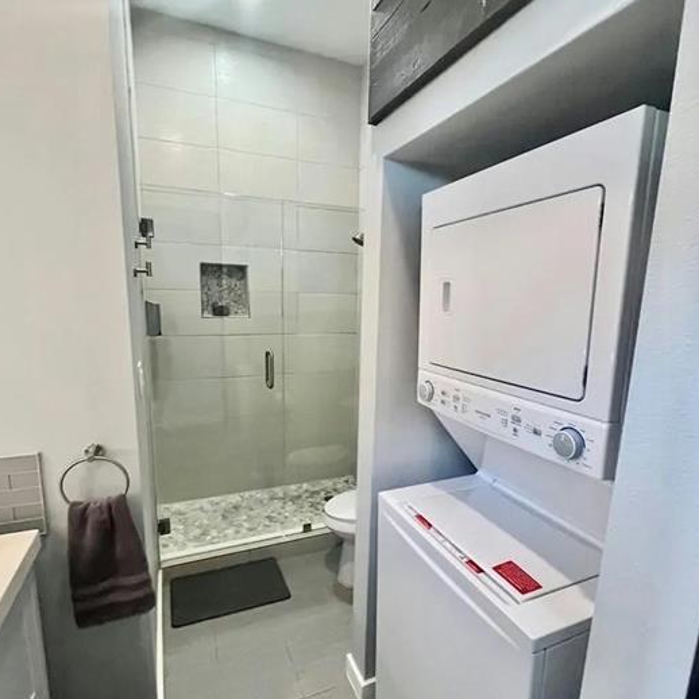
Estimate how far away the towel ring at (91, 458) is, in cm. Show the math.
Edge pixels: (59, 477), (130, 477)
Actual span ~ 20.3 cm
Span in the image = 130 - 59 = 71 px
Focal length ~ 430 px
Distance from the camera = focal length * actual span / span in the image = 430 * 20.3 / 71 = 122.9 cm
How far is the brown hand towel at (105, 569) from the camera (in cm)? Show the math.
Edge pixels: (99, 499), (117, 621)
Actual span ~ 35.6 cm
Span in the image = sqrt((117 - 99)**2 + (621 - 499)**2) = 123 px
Distance from the camera = focal length * actual span / span in the image = 430 * 35.6 / 123 = 124.5 cm
